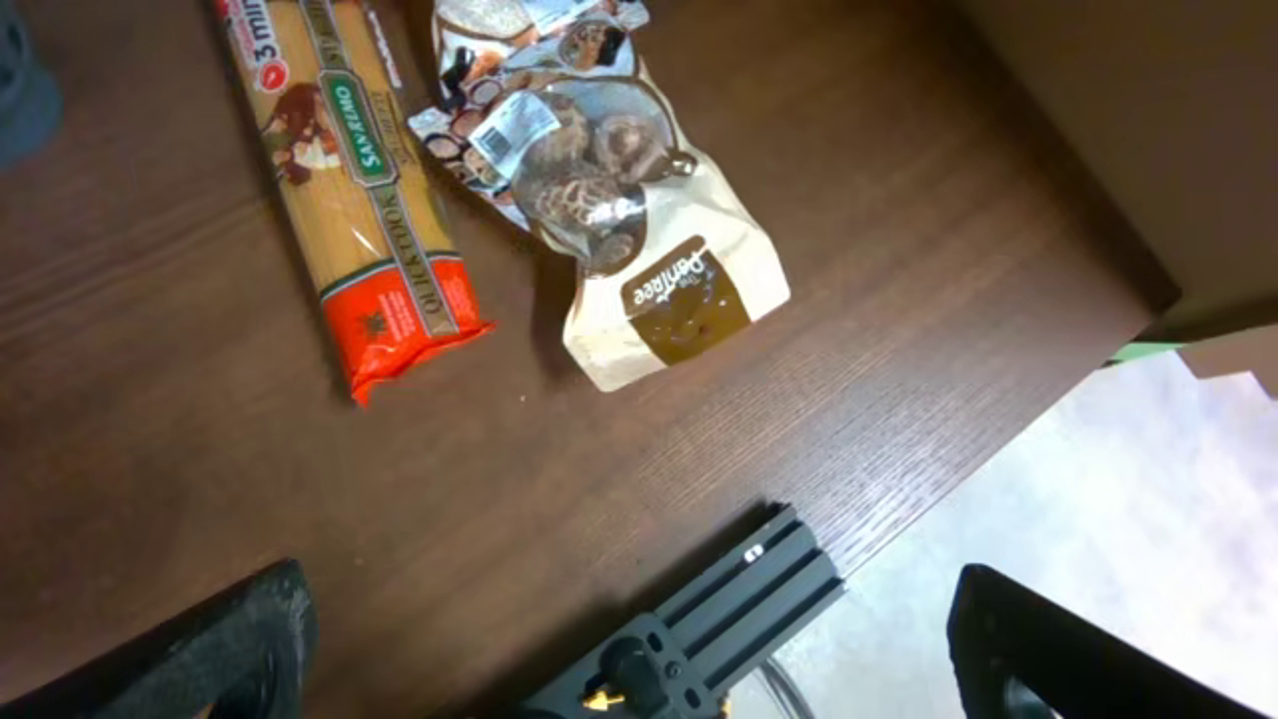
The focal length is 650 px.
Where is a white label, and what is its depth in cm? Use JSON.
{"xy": [522, 120], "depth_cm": 39.6}
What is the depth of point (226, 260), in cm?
38.0
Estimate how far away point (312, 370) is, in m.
0.374
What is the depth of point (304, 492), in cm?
36.0
